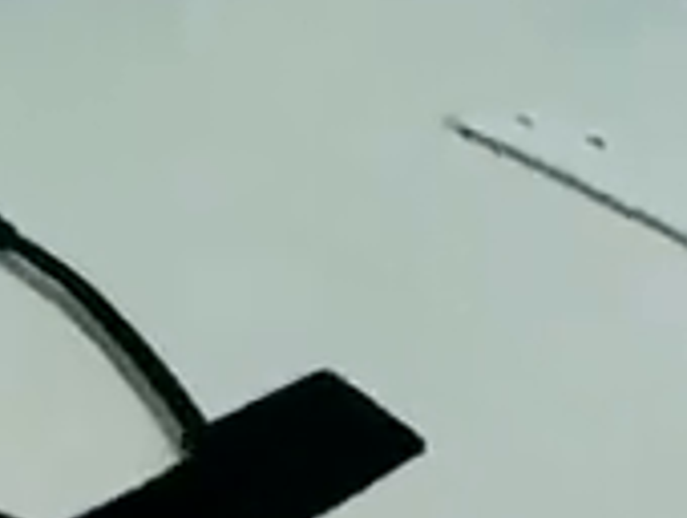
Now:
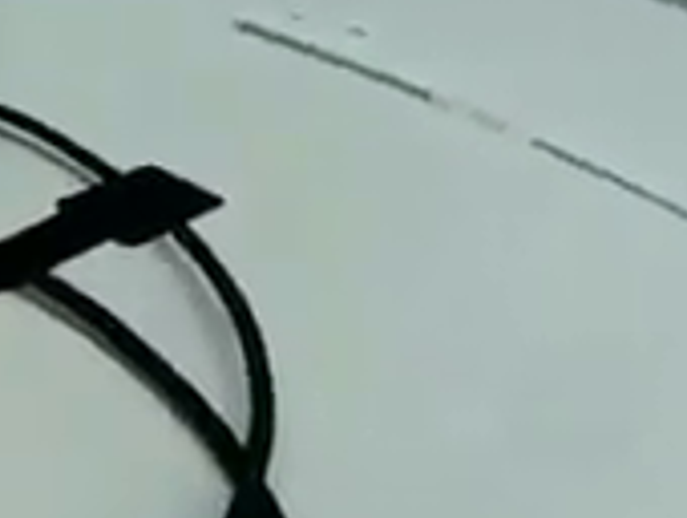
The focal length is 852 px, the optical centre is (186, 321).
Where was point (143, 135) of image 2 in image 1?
[315, 309]
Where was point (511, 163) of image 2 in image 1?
out of view
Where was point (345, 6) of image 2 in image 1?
[571, 99]
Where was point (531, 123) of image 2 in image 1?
out of view
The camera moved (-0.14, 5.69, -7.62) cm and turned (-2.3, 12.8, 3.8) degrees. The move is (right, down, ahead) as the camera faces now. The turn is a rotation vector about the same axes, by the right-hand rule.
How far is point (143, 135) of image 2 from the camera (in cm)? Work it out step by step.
Match in image 1: (315, 309)
Lens distortion: small
Corrected for the turn = (315, 309) rotated by (2.3, -12.8, -3.8) degrees = (122, 273)
Parallax in y = 273 - 135 = 138 px
Pixels from centre = 273 - 321 = -48 px
Depth = (focal length * move down - pixels from centre * move ahead) / parallax = (852 * 5.69 - (-48) * (-7.62)) / 138 = (4847.88 - 365.76) / 138 = 4482.12 / 138 = 32.5 cm
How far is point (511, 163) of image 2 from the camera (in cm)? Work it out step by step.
Match in image 1: out of view, so can't triangulate
Estimated depth ≈ 34.0 cm
